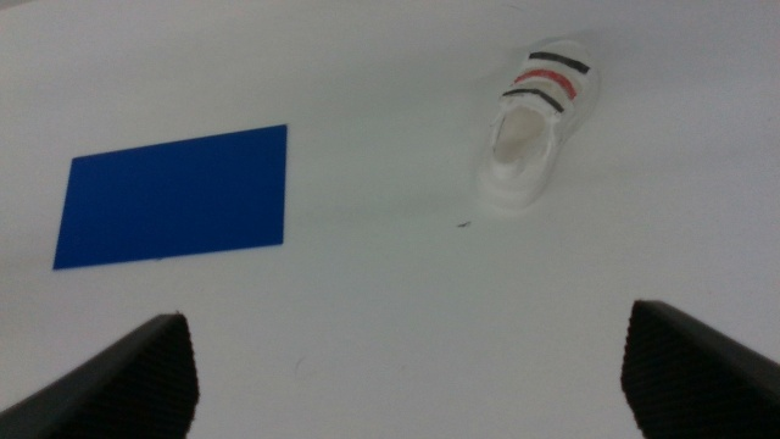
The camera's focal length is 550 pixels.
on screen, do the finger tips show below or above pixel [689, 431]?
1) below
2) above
2
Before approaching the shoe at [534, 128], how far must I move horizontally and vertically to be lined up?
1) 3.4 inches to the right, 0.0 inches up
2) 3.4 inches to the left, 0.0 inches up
1
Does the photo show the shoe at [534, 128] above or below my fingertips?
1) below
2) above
2
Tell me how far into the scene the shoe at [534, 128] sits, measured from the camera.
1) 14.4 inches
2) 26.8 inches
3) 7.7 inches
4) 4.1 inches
1
